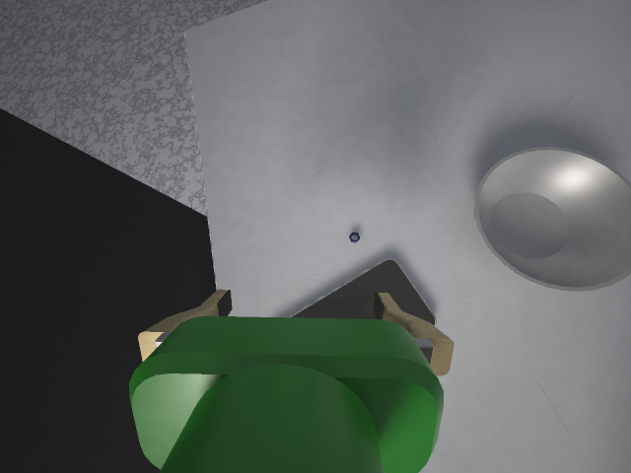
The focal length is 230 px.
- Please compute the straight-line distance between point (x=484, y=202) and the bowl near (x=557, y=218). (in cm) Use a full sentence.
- The Euclidean distance from point (x=484, y=202) to the bowl near (x=557, y=218) measures 6.6 cm.
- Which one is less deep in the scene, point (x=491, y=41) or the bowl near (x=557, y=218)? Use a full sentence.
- The nearer to the camera, of point (x=491, y=41) and the bowl near (x=557, y=218), is the bowl near (x=557, y=218).
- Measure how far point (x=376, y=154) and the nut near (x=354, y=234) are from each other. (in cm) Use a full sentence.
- From point (x=376, y=154) to the nut near (x=354, y=234) it is 9.5 cm.
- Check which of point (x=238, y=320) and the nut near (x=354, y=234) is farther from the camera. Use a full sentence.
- Between point (x=238, y=320) and the nut near (x=354, y=234), the object deeper in the scene is the nut near (x=354, y=234).
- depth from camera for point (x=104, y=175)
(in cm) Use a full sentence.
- Point (x=104, y=175) is at a depth of 54.9 cm.
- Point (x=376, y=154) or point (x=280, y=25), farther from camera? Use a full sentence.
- Of the two, point (x=376, y=154) and point (x=280, y=25), the farther is point (x=280, y=25).
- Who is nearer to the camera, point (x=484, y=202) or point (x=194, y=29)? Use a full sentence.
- Between point (x=484, y=202) and point (x=194, y=29), the one closer to the camera is point (x=484, y=202).
